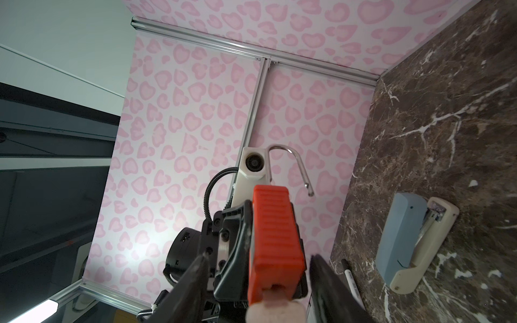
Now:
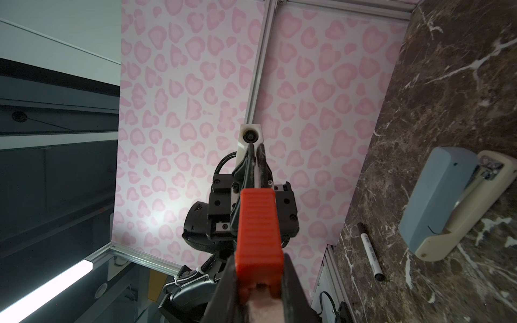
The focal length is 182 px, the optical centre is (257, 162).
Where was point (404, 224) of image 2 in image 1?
[379, 259]
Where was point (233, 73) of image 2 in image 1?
[229, 115]
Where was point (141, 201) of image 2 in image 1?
[123, 233]
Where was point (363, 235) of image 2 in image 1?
[346, 271]
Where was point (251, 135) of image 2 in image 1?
moved
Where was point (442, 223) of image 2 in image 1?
[408, 258]
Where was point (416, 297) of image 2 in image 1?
out of view
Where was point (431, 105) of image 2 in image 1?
[395, 156]
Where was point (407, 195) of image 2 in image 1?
[381, 233]
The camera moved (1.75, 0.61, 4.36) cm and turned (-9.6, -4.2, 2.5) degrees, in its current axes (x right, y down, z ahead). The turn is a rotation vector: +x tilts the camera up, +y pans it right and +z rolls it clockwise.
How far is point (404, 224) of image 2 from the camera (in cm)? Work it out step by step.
Same point in image 1: (379, 259)
Lens distortion: small, but non-square pixels can throw off triangulation
Depth: about 27.0 cm
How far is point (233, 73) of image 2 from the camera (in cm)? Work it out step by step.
Same point in image 1: (229, 115)
Lens distortion: small, but non-square pixels can throw off triangulation
Depth: about 64.5 cm
